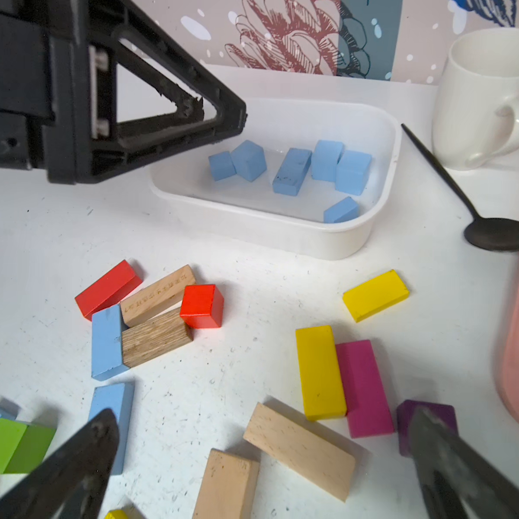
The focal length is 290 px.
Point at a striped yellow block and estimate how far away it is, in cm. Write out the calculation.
Position in the image: (322, 392)
Edge pixels: (300, 375), (339, 370)
Apparent span = sqrt((339 - 300)^2 + (375 - 370)^2) = 39 px
True span: about 2.8 cm
Distance from the camera = focal length * true span / apparent span = 290 * 2.8 / 39 = 20.8 cm
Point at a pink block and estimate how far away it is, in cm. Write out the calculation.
Position in the image: (368, 411)
Edge pixels: (344, 393), (382, 385)
Apparent span = sqrt((382 - 344)^2 + (393 - 385)^2) = 39 px
True span: about 2.8 cm
Distance from the camera = focal length * true span / apparent span = 290 * 2.8 / 39 = 20.8 cm
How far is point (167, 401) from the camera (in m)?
0.244
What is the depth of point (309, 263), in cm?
29.2
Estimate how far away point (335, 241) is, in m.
0.250
